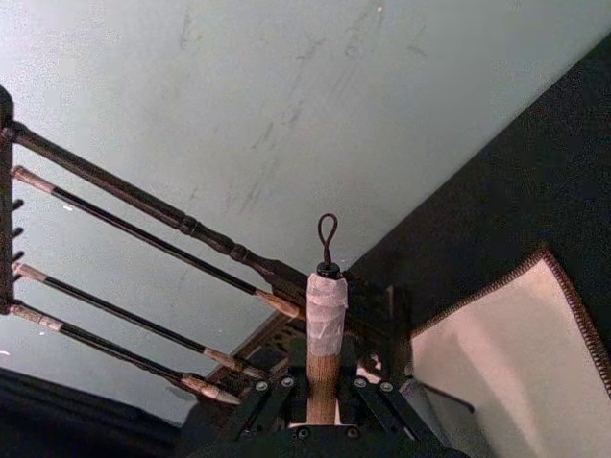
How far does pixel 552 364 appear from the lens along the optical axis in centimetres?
20.2

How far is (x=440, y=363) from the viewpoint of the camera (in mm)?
274

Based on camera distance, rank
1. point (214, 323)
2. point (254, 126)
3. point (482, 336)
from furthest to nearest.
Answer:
1. point (214, 323)
2. point (254, 126)
3. point (482, 336)

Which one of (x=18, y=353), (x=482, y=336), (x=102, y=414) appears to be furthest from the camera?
(x=102, y=414)

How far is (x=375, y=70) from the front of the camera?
33.3cm

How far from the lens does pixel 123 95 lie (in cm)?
38.4

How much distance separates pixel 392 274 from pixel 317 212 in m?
0.116

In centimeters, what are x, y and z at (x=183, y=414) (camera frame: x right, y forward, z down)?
(-31.7, 97.9, 48.4)

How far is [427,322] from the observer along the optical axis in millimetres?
307

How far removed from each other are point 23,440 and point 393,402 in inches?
44.60

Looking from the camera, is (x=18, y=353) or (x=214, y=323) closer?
(x=214, y=323)

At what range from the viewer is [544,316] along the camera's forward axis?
0.219 meters

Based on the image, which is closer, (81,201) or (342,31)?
(81,201)

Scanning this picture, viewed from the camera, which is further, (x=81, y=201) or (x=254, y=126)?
(x=254, y=126)

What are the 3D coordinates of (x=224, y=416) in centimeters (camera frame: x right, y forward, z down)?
(-9.5, 44.1, 22.0)

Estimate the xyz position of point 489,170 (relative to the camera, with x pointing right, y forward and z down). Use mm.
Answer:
(161, 331, -52)

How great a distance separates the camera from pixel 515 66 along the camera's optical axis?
1.031 feet

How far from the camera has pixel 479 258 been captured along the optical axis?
29.2cm

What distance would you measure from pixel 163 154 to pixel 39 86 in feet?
0.456

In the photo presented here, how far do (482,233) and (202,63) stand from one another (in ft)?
0.951

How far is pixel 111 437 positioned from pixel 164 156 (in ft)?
2.865

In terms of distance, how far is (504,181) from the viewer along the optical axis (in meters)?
0.307

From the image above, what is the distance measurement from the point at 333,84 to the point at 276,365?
0.278 meters
